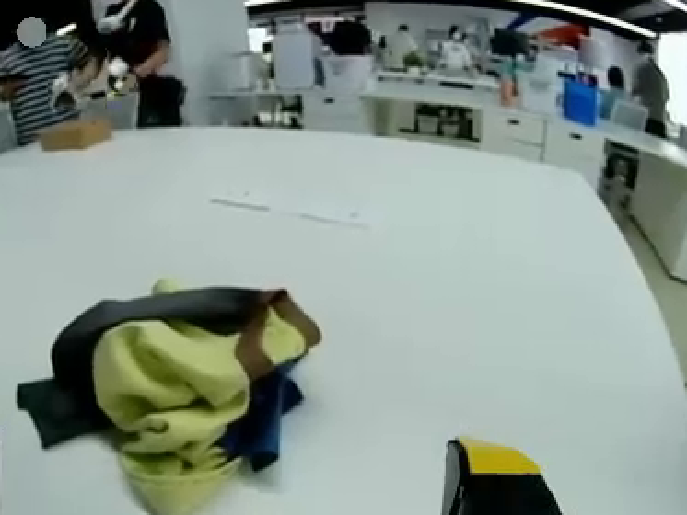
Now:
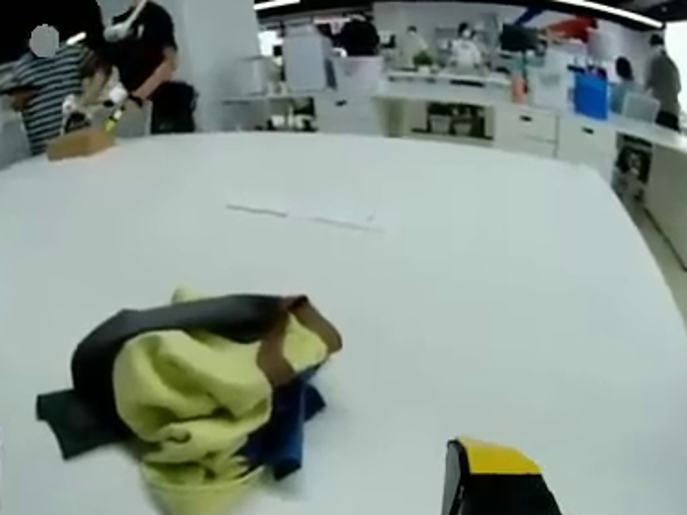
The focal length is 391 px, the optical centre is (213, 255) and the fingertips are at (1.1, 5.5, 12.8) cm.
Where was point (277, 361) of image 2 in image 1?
[256, 354]
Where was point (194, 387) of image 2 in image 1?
[173, 377]
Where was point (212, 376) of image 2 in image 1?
[191, 367]
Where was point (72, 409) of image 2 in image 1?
[52, 398]
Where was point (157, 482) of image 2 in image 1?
[135, 472]
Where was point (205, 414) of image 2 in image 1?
[183, 405]
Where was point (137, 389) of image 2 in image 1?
[116, 378]
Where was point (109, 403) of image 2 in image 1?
[89, 393]
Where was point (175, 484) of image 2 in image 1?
[153, 474]
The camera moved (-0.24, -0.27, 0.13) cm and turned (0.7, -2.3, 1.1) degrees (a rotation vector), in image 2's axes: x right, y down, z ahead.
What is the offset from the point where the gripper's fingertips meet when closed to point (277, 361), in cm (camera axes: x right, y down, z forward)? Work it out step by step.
Match in image 1: (256, 354)
Lens distortion: small
With the camera's turn undone = (256, 354) rotated by (-0.7, 2.3, -1.1) degrees = (274, 359)
Shift in x = 274 - 277 = -3 px, too small to triangulate
Estimated depth ≈ 24.3 cm
Right of the camera ≈ 4.1 cm
Down from the camera ≈ 6.8 cm
From the fingertips = (right, down, depth) - fingertips = (4.1, 6.8, 24.3) - (1.1, 5.5, 12.8) = (3.0, 1.3, 11.5) cm
Is that point where the fingertips would close? no
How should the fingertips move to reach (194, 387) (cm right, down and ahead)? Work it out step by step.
Match in image 1: (173, 377)
Lens distortion: small
With the camera's turn undone = (173, 377) rotated by (-0.7, 2.3, -1.1) degrees = (191, 382)
Shift in y = 382 - 387 = -5 px, too small to triangulate
Estimated depth ≈ 24.2 cm
Right of the camera ≈ -1.2 cm
Down from the camera ≈ 8.5 cm
From the fingertips = (right, down, depth) - fingertips = (-1.2, 8.5, 24.2) - (1.1, 5.5, 12.8) = (-2.3, 3.0, 11.4) cm
Is that point where the fingertips would close? no
